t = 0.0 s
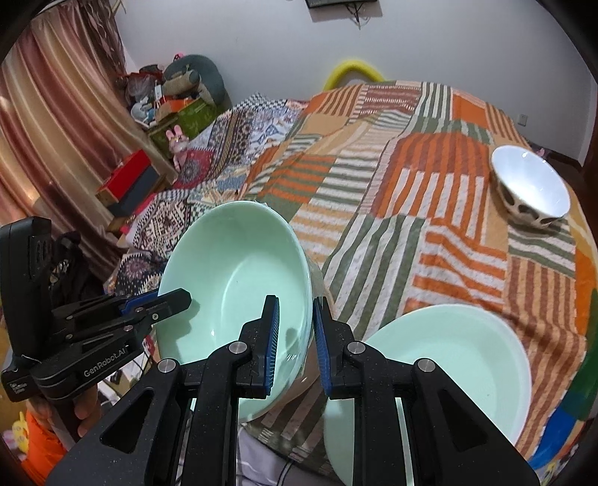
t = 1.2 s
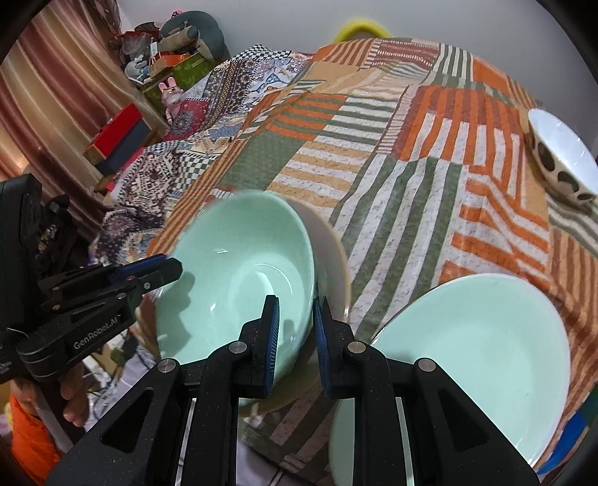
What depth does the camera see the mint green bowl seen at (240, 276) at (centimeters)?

17 cm

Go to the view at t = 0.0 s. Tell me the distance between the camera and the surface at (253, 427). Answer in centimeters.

18 cm

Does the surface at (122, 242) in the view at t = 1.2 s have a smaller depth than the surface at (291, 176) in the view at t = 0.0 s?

No

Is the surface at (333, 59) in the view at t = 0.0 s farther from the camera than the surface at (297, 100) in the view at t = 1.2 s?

Yes

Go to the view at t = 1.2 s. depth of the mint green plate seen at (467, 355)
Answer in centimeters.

11 cm

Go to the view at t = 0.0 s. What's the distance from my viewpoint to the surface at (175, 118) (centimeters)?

114 cm

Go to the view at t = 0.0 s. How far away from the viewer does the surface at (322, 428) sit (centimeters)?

16 cm

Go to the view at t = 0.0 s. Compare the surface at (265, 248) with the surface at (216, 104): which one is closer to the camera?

The surface at (265, 248)

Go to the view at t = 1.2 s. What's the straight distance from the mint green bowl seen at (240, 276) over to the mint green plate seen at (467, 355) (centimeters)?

17 cm

